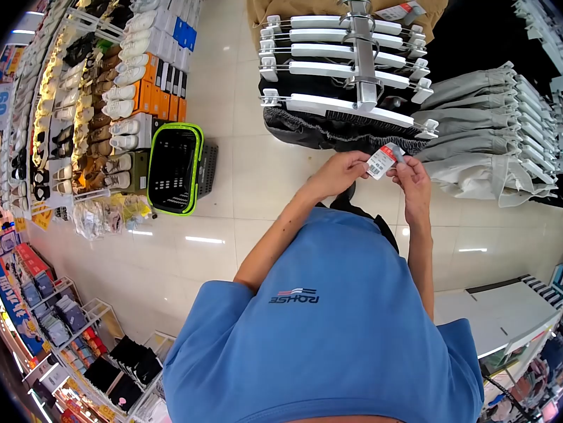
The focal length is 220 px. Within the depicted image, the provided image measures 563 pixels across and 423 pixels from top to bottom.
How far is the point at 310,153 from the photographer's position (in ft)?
4.603

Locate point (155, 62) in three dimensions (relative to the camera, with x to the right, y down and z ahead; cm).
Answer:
(-89.9, -104.0, 105.2)

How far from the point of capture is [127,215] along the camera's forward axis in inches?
55.94

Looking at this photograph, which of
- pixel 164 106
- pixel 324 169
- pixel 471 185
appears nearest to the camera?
pixel 324 169

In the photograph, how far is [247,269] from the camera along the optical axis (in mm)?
412

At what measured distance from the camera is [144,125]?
1113 millimetres

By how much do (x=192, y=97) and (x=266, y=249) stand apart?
1.800m

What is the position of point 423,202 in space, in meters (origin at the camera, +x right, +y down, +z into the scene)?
(0.276, -0.019, 0.357)

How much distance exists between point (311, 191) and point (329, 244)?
10.1 centimetres

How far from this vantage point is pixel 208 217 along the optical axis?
166.9 cm

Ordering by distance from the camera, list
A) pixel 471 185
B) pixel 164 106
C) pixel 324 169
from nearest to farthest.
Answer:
1. pixel 324 169
2. pixel 471 185
3. pixel 164 106

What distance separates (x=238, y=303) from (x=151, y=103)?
140.5 centimetres

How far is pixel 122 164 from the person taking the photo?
0.972 meters

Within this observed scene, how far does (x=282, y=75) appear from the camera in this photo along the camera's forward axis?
0.344 meters

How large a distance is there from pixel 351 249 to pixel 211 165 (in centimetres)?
128.3

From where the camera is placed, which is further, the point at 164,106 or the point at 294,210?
the point at 164,106

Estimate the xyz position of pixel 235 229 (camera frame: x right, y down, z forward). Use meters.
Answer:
(-0.355, 0.140, 1.645)

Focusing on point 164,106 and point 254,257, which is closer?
point 254,257

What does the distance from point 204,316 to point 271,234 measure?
19.5cm

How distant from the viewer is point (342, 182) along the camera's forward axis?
0.388 m

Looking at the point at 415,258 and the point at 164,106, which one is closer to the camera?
the point at 415,258

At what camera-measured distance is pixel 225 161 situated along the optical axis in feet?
5.114

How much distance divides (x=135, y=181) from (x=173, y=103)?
72.6 cm
